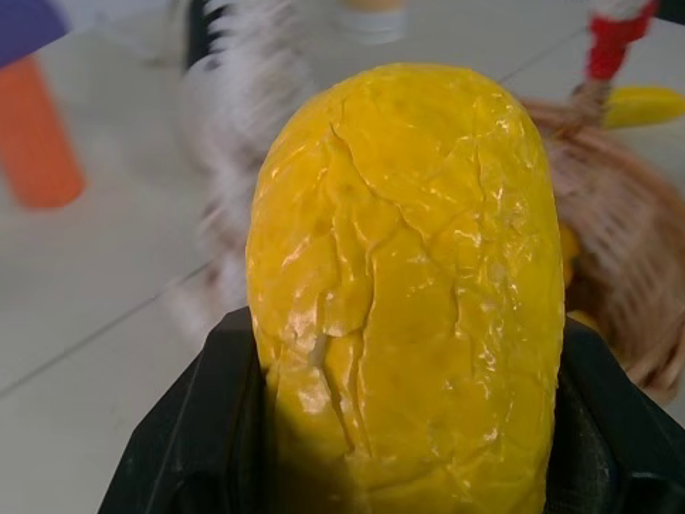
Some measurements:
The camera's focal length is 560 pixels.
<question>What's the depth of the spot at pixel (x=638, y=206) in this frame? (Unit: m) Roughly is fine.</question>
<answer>Depth: 0.26 metres.</answer>
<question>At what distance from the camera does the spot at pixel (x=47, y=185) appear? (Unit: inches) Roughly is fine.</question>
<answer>It's 15 inches away.</answer>
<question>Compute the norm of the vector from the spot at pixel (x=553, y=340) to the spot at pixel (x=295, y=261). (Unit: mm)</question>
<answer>That's roughly 33 millimetres.</answer>
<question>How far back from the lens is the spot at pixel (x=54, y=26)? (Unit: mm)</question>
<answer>Close to 347 millimetres.</answer>
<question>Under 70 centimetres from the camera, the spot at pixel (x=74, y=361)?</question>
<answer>yes</answer>
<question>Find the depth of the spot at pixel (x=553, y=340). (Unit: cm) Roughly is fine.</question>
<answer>It's 7 centimetres away.</answer>
